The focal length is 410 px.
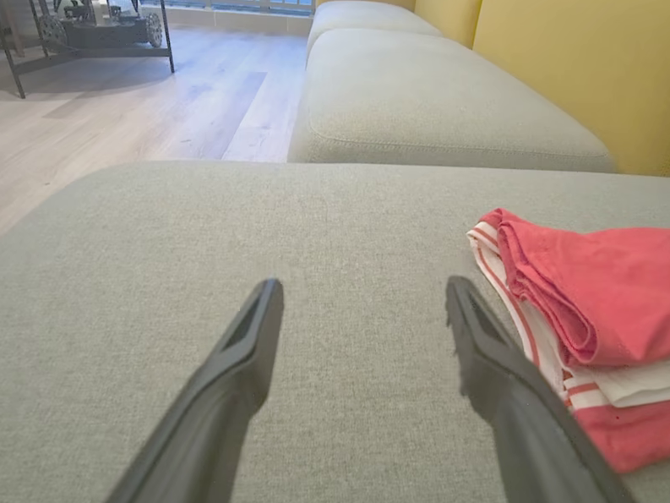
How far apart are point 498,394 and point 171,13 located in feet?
13.588

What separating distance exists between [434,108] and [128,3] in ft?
9.354

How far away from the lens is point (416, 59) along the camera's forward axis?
3.272 ft

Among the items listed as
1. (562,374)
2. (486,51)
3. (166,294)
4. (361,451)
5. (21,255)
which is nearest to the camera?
(361,451)

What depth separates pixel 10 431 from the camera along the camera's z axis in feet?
0.663

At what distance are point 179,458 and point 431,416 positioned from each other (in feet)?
0.566

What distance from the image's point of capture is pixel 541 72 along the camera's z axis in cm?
99.0

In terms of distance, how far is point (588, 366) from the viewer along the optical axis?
0.204 m

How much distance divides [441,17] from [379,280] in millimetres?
1991

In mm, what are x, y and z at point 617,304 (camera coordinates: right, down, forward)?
(152, 29, 211)

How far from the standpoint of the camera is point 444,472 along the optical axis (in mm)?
189

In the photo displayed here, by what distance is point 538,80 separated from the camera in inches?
39.45

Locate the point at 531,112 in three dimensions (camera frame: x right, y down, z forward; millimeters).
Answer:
(371, -263, 755)

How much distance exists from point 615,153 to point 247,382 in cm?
85.8

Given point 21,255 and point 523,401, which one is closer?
point 523,401

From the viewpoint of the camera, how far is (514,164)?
658 millimetres

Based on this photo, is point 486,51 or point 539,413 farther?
point 486,51

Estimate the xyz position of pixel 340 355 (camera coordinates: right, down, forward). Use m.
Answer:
(0.004, 0.060, 0.237)

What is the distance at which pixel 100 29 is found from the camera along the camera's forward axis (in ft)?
7.890

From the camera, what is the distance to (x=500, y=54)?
1250mm

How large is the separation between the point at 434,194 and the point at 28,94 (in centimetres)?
203.9

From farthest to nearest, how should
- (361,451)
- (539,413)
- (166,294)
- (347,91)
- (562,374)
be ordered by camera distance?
1. (347,91)
2. (166,294)
3. (562,374)
4. (361,451)
5. (539,413)

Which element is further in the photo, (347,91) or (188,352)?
(347,91)
